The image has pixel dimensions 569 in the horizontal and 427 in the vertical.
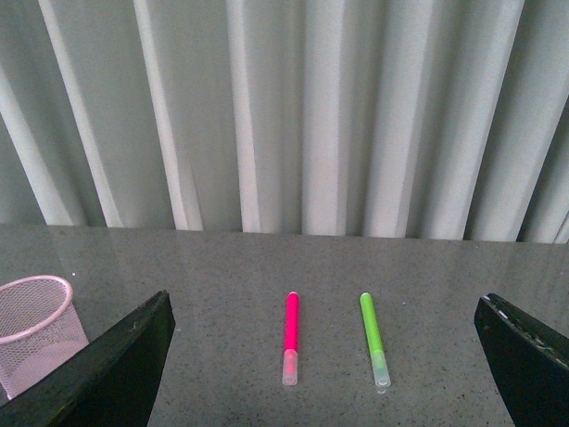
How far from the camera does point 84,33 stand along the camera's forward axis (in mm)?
506

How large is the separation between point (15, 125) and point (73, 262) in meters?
0.230

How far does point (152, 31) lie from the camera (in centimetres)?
48.7

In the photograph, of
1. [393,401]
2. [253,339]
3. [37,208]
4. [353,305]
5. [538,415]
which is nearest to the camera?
[538,415]

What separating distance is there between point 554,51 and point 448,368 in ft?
1.378

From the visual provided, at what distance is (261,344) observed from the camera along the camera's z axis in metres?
0.430

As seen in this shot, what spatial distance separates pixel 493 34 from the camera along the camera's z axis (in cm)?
46.5

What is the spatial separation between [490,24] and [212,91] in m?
0.390

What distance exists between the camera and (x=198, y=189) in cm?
63.9

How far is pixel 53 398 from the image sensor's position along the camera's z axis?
62 mm

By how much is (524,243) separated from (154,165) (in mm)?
654

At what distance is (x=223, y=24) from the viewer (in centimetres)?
52.2

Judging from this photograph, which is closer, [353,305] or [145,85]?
[353,305]

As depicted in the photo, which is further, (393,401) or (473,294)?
(473,294)

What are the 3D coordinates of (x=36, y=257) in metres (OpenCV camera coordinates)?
(-0.403, 0.072, 0.597)

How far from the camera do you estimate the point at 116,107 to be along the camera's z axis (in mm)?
573

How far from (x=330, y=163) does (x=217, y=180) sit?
20.3 centimetres

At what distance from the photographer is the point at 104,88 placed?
55.1 cm

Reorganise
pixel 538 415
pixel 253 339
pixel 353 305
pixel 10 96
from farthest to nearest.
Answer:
1. pixel 10 96
2. pixel 353 305
3. pixel 253 339
4. pixel 538 415

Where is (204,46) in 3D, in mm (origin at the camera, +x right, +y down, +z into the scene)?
(-116, -242, 539)

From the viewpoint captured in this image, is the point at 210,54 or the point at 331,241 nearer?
the point at 210,54

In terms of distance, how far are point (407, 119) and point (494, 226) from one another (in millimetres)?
250

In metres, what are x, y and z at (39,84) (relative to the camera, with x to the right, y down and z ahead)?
(-0.381, -0.199, 0.575)
